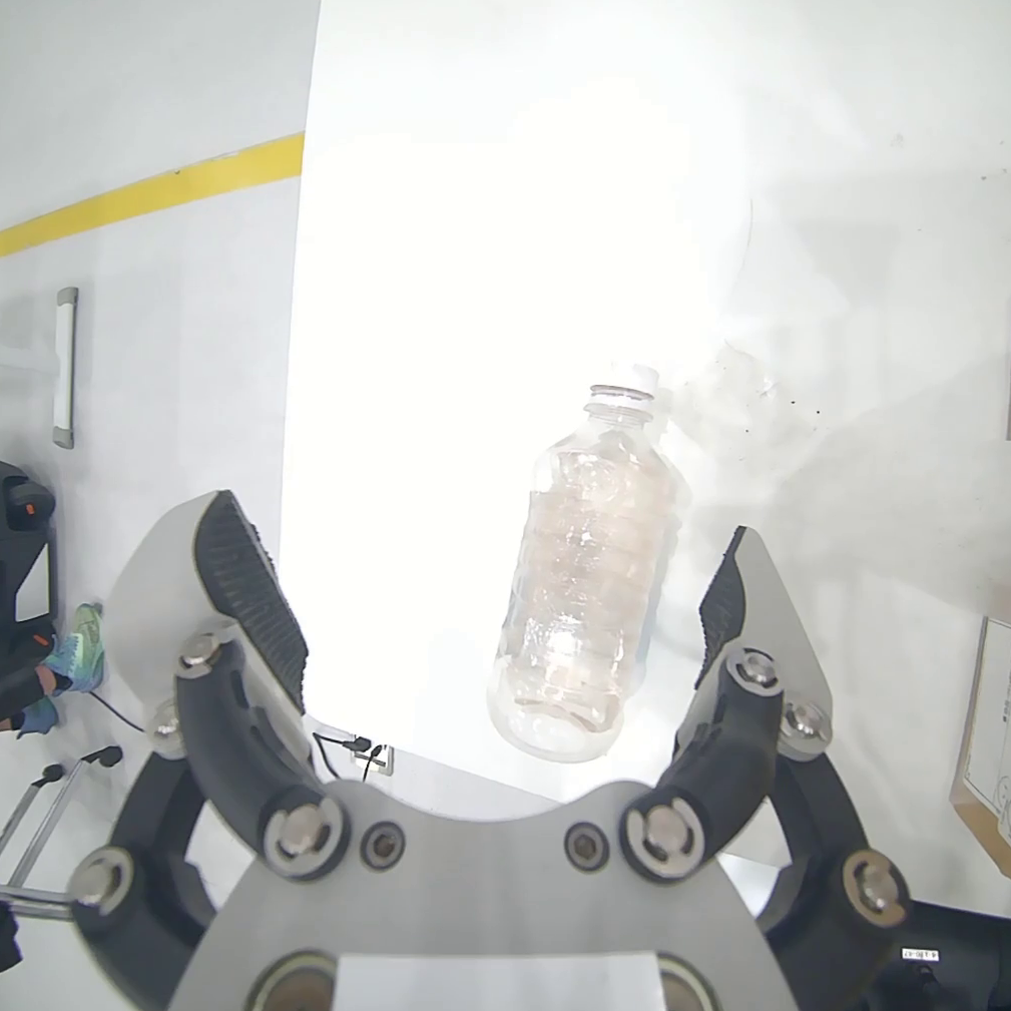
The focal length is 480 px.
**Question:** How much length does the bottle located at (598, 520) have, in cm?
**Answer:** 18.1 cm.

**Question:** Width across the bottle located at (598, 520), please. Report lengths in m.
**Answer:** 0.063 m.

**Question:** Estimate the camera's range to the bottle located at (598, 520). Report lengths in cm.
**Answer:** 21.0 cm.

